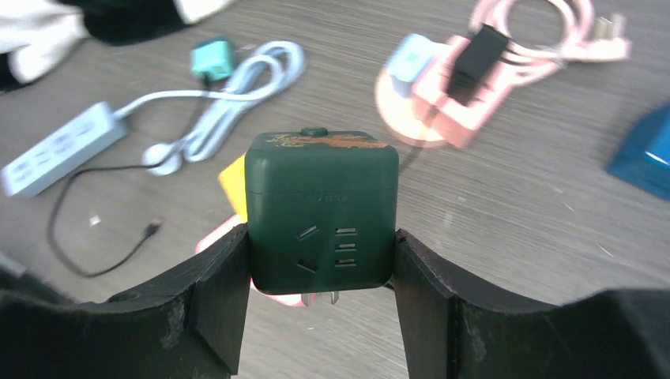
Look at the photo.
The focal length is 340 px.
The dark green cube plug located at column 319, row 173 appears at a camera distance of 118 mm.
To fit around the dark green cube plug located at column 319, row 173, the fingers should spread 54 mm.
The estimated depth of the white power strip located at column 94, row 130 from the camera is 420 mm.
